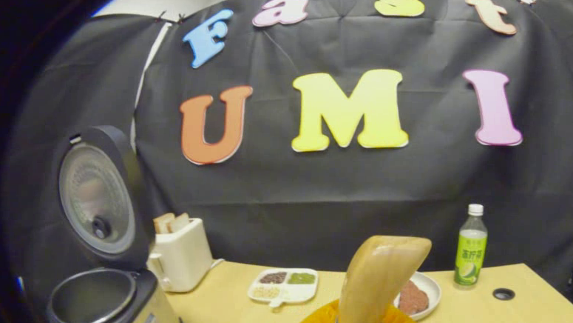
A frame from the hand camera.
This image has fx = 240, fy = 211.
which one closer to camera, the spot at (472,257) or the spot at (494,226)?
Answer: The spot at (472,257), by the look of it.
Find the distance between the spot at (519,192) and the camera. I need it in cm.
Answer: Roughly 50.4 centimeters from the viewpoint.
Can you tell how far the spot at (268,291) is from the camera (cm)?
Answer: Looks like 48.1 centimeters.
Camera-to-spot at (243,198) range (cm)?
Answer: Close to 79.2 centimeters.
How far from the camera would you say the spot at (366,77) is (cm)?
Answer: Maybe 72.6 centimeters.
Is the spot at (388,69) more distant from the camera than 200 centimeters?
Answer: Nope.
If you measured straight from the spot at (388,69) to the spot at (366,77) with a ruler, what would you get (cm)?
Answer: 8.7 centimeters or so.
